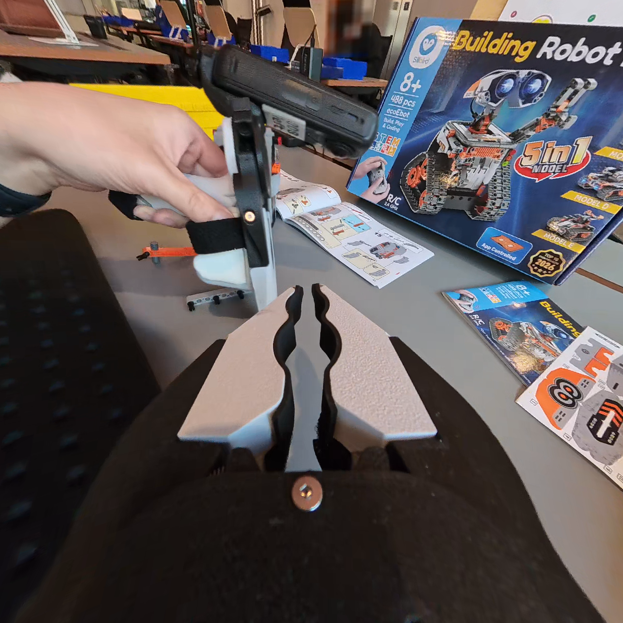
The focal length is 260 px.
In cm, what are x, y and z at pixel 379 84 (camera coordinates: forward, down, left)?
(213.7, -185.6, -55.3)

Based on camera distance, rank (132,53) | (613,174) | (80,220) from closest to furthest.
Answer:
(613,174) < (80,220) < (132,53)

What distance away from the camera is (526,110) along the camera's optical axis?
29.0 centimetres

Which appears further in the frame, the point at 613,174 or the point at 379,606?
the point at 613,174

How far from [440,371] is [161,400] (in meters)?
0.22

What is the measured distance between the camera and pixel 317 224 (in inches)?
14.87

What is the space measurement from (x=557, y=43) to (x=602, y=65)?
0.05 meters

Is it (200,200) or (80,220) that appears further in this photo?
(80,220)

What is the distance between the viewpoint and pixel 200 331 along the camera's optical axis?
0.784ft

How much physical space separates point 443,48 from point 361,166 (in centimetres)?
15.9

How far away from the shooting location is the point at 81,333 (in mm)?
201

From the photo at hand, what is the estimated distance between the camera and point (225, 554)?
43mm

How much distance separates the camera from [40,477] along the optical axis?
13.8 centimetres

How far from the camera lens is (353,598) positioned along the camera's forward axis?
3.9cm

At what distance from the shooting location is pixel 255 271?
0.641 feet

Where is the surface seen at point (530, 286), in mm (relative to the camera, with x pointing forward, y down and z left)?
(323, -31, -271)

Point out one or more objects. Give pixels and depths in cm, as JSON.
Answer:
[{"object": "closed manual", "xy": [512, 327], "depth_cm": 27.3}, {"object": "worktop", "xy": [421, 337], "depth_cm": 25.7}, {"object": "kit box", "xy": [505, 135], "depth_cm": 30.3}, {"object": "open booklet", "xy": [350, 236], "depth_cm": 37.5}, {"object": "orange beam", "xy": [168, 251], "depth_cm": 29.8}, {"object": "tray", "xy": [60, 337], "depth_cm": 19.7}]

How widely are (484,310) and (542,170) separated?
167 millimetres
